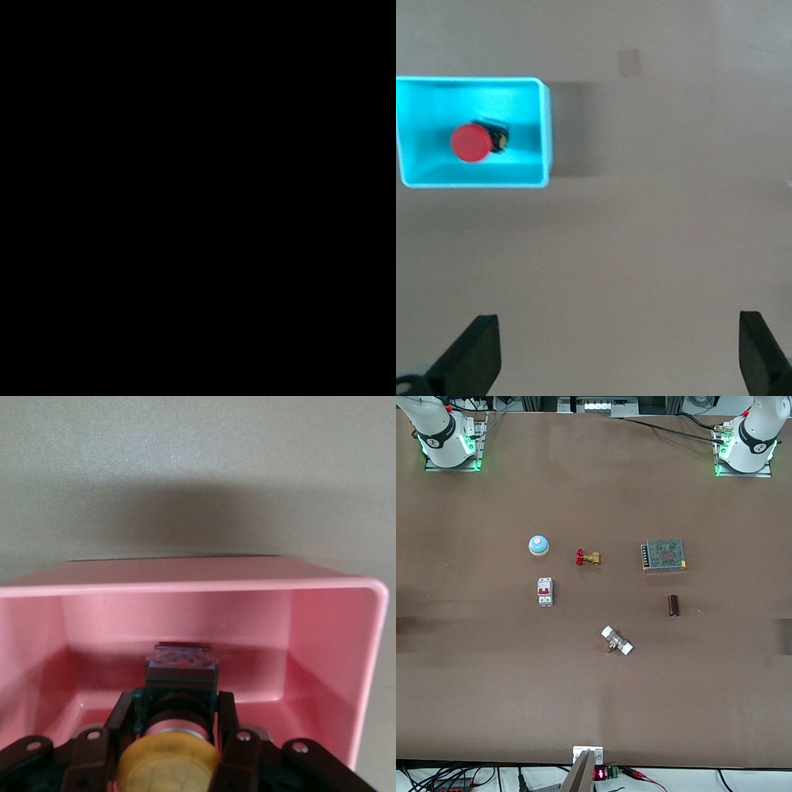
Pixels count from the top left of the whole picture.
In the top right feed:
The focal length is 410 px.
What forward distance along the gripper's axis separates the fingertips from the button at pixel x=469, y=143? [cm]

Estimated 22.7cm.

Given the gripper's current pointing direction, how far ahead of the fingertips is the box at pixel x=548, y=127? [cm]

About 27.1cm along the axis.

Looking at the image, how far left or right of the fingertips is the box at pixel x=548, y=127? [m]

0.094m left, roughly.

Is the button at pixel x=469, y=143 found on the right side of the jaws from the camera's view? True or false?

False

